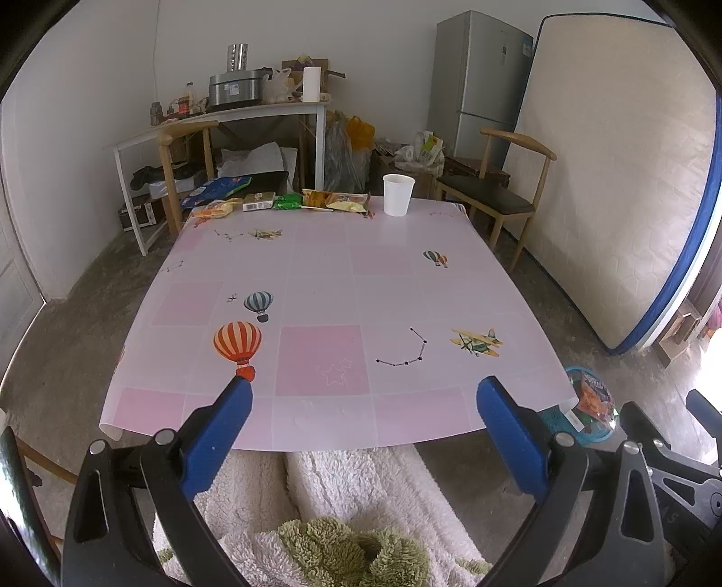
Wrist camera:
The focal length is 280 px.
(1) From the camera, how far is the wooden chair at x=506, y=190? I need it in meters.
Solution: I'd say 1.148 m.
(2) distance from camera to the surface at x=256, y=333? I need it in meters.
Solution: The surface at x=256, y=333 sits about 0.313 m away.
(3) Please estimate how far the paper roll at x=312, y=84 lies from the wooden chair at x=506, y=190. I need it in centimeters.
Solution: Roughly 102.0 cm.
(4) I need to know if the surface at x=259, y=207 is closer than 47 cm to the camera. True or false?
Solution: False.
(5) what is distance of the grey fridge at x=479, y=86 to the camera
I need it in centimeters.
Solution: Its depth is about 133.2 cm.
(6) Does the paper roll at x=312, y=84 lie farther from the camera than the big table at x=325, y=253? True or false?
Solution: True.
